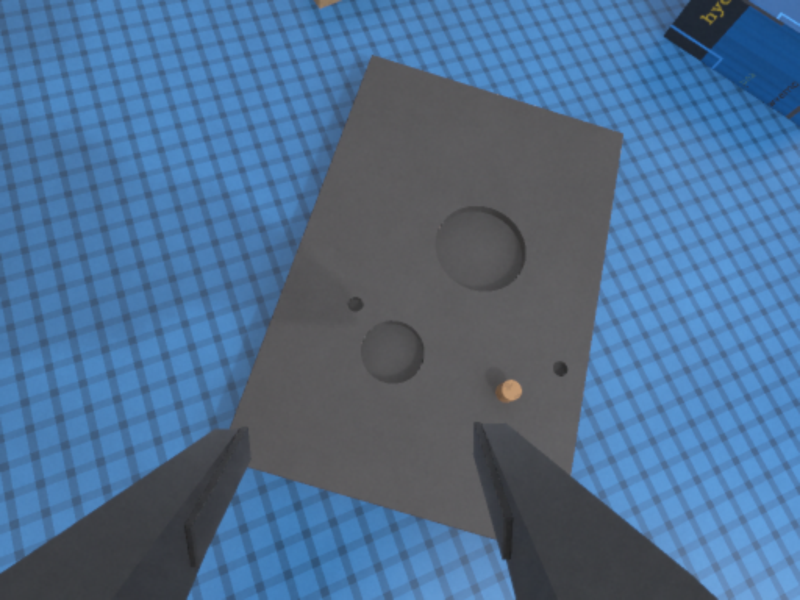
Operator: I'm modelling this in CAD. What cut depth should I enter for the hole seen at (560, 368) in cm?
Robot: 0.4
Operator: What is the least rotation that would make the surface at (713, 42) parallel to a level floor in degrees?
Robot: 90
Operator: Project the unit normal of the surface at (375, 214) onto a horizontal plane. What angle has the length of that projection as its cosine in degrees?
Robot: 90
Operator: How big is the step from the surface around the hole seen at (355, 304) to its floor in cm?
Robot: 0.4
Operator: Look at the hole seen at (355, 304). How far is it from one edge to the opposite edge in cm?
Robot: 0.7
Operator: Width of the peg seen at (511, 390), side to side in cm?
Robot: 0.8
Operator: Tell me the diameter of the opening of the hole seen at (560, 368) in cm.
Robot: 0.7
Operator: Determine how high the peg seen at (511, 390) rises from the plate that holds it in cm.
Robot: 0.9
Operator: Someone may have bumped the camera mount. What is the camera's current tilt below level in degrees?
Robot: 71
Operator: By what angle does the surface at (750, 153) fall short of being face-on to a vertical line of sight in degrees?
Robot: 0
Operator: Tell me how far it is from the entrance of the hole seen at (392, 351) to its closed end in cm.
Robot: 0.6
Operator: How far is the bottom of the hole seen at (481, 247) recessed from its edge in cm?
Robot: 0.6
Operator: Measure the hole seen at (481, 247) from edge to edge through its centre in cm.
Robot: 4.4
